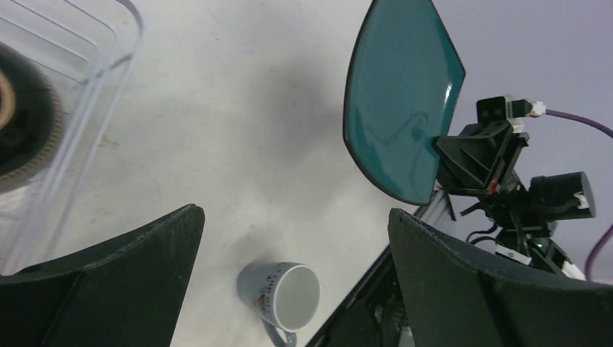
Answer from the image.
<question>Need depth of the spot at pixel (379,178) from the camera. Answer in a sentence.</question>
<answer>I'd estimate 26.4 cm.</answer>
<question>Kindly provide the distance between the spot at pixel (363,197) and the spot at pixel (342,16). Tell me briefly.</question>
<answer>About 33.3 cm.</answer>
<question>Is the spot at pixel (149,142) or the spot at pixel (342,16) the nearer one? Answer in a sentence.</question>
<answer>Pretty sure it's the spot at pixel (149,142).</answer>
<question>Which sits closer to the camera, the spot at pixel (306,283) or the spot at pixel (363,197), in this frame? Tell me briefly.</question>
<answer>The spot at pixel (306,283), I think.</answer>
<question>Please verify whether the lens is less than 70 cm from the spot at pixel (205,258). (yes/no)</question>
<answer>yes</answer>
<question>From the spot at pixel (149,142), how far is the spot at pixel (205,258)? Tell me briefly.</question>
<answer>About 14.1 cm.</answer>
